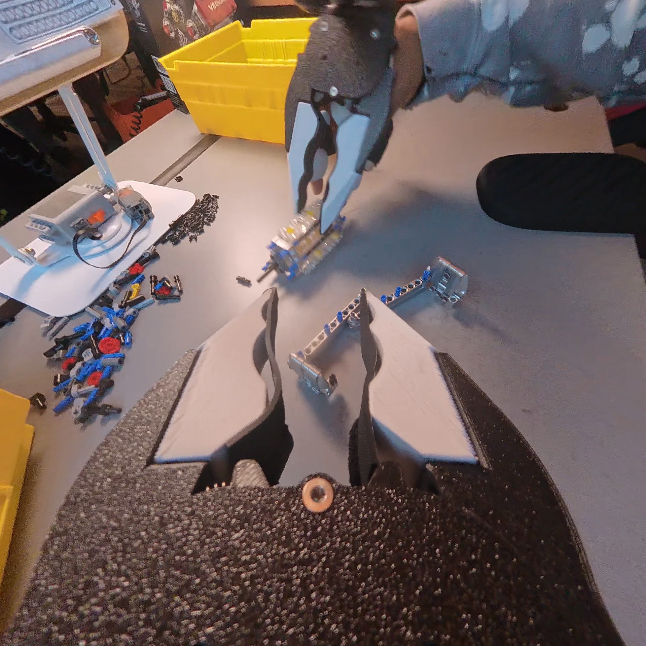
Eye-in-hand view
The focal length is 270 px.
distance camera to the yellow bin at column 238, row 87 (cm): 39.0
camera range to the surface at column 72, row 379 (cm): 23.6
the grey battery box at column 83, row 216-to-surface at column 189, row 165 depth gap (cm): 11.1
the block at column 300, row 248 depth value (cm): 26.2
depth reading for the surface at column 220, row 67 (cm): 37.7
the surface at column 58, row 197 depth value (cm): 32.8
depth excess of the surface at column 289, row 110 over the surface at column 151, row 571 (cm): 20.3
